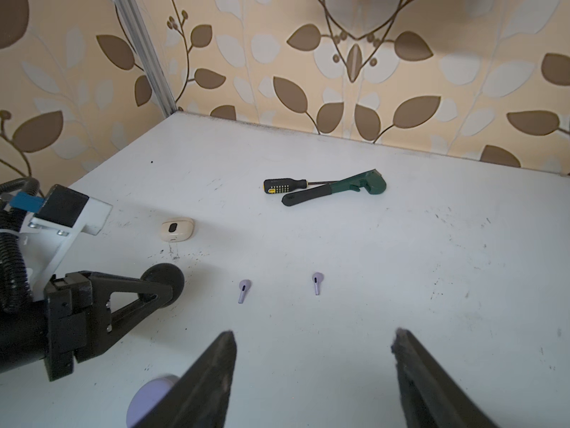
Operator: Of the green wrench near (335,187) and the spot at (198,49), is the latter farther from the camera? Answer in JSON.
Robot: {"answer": true}
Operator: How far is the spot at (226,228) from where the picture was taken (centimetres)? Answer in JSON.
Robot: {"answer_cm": 47.2}
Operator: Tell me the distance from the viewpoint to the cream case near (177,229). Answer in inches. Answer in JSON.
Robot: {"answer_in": 17.7}
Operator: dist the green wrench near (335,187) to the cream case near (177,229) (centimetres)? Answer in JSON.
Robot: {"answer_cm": 30.9}
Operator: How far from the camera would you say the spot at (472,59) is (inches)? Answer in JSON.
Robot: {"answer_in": 17.7}
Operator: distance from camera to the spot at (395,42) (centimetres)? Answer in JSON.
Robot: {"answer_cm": 48.8}
